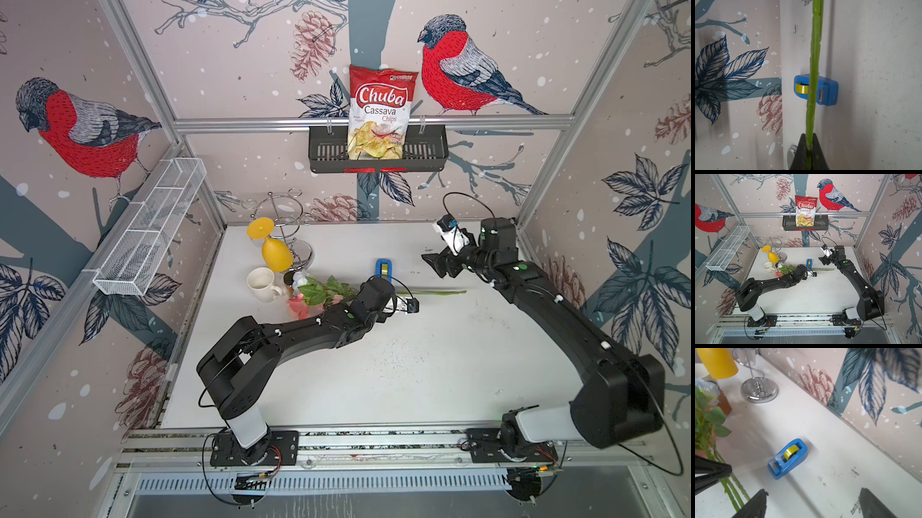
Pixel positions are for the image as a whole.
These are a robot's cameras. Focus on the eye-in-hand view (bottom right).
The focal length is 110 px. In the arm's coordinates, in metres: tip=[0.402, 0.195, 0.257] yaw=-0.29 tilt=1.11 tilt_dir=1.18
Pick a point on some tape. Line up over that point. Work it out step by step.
Tape: at (787, 457)
Going straight down, the gripper lands at: (795, 511)
Error right in the image ≈ -0.037 m
Error up in the image ≈ 0.114 m
Image right, in the arm's axes = (cos(yaw), sin(yaw)) = (cos(-0.29), sin(-0.29)) = (0.958, -0.286)
Image up, in the arm's axes = (-sin(yaw), cos(yaw)) = (0.286, 0.958)
Move = error right × image right + error up × image up = -0.037 × (0.958, -0.286) + 0.114 × (0.286, 0.958) = (-0.003, 0.120) m
Goal = tip + move = (0.402, 0.195) + (-0.003, 0.120) = (0.399, 0.315) m
Length of the move = √((-0.003)² + 0.120²) = 0.120 m
Lined up already (within 0.02 m)? 0.120 ≥ 0.02, so no
